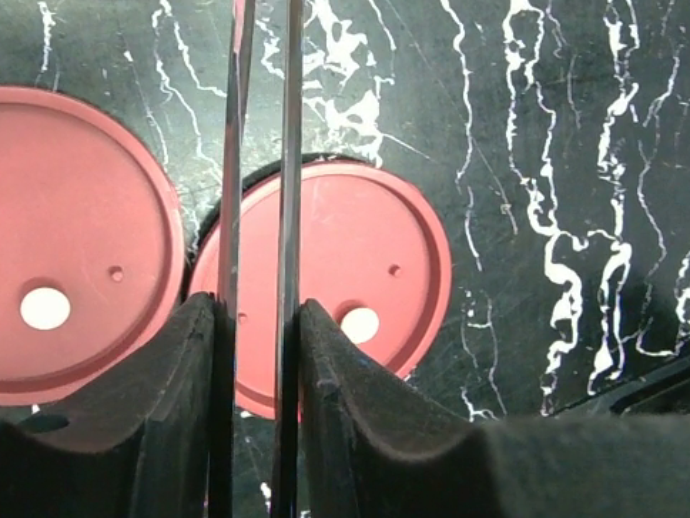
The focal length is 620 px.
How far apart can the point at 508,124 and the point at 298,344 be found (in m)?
0.255

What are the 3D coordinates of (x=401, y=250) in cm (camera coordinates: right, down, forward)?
(2.9, -0.5, 34.2)

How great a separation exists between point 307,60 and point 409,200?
3.48 inches

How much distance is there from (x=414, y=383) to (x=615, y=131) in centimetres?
18.9

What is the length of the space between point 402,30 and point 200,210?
0.131m

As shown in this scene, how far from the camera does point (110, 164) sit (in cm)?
26.1

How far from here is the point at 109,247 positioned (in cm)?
27.5

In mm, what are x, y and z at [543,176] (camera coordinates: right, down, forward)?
(112, -48, 368)

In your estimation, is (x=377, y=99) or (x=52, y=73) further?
(x=377, y=99)

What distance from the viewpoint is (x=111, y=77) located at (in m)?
0.252

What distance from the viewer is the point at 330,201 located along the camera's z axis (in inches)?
12.33

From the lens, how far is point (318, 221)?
1.034 feet

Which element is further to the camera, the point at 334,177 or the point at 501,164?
the point at 501,164

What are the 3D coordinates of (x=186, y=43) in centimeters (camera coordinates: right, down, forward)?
(-7.0, -9.5, 26.1)

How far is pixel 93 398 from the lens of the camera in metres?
0.082

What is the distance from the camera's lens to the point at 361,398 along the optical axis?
87 mm

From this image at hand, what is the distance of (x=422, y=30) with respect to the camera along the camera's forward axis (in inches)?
12.00

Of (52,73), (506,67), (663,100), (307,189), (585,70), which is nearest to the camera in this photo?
(52,73)

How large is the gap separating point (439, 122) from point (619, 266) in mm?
174

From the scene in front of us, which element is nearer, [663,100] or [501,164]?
[501,164]

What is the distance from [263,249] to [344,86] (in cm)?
8.9

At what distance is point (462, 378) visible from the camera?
402mm

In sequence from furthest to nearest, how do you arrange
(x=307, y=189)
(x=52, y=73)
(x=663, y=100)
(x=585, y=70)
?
(x=663, y=100), (x=585, y=70), (x=307, y=189), (x=52, y=73)
